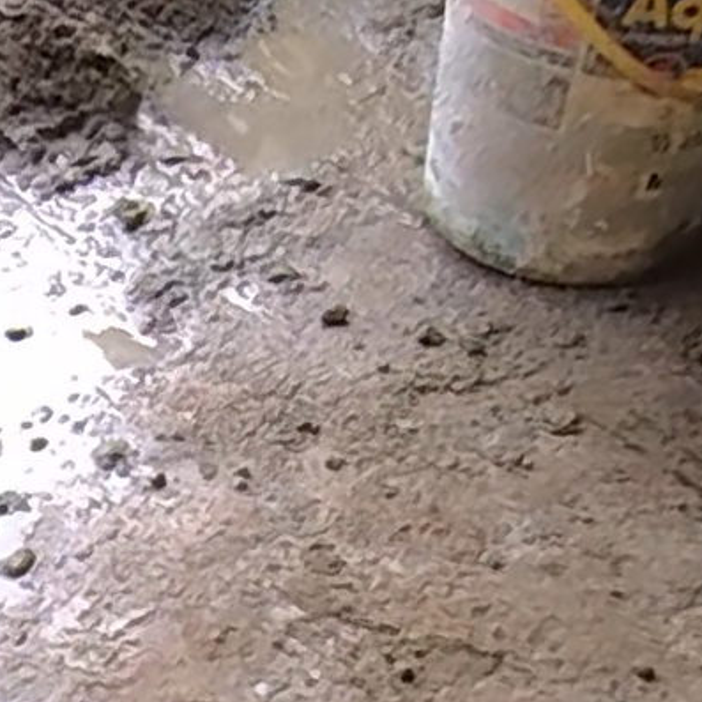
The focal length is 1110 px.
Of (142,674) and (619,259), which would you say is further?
(619,259)

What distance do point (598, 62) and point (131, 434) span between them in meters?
0.47

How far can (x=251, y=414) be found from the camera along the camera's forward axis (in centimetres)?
93.7

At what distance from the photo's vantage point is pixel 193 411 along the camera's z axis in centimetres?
93.6

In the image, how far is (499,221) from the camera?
107.2cm

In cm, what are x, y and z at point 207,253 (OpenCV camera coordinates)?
(-14.3, -9.6, 110.8)

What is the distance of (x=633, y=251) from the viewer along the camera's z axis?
1.06 metres

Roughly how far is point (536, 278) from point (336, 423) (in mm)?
258

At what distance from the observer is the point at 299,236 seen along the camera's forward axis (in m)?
1.14

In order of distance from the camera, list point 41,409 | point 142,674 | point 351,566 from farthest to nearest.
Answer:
point 41,409
point 351,566
point 142,674

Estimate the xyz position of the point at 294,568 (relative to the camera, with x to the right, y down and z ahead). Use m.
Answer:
(-0.041, 0.159, 0.804)

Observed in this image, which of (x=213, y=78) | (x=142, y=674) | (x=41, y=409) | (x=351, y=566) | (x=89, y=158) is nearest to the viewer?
(x=142, y=674)

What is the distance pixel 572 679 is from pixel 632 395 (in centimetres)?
29.0

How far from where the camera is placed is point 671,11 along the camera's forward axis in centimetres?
90.1

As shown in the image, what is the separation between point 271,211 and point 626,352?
383 mm

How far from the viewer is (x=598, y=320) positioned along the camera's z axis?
40.55 inches

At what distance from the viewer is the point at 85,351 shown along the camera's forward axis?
985 mm

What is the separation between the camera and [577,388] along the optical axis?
963mm

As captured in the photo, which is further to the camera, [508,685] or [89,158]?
[89,158]

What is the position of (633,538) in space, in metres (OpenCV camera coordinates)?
(0.205, 0.140, 0.851)

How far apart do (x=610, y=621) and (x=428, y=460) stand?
7.62 inches

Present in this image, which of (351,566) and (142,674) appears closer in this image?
(142,674)

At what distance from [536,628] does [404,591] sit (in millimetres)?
93
